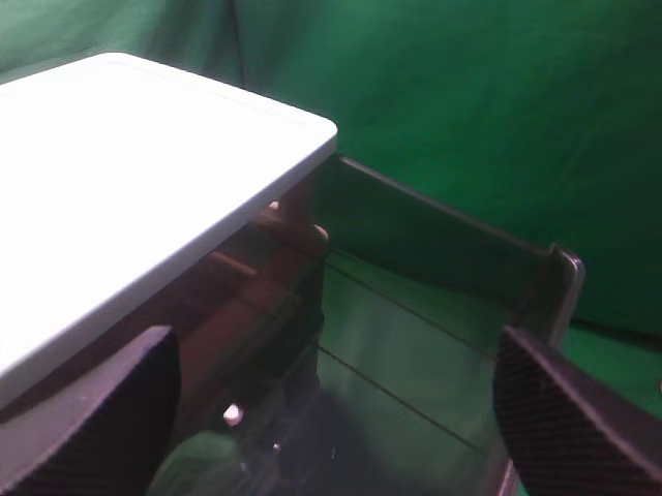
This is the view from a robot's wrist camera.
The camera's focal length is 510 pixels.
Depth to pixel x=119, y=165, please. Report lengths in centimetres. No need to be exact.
30 centimetres from the camera.
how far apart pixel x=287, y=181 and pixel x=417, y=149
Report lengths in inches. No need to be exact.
I get 12 inches.
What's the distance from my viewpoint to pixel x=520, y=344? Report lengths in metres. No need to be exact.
It's about 0.11 metres away.
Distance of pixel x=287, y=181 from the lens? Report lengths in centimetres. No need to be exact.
Maybe 31 centimetres.
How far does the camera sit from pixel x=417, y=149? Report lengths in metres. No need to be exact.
Close to 0.58 metres.
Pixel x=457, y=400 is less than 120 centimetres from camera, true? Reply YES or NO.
YES
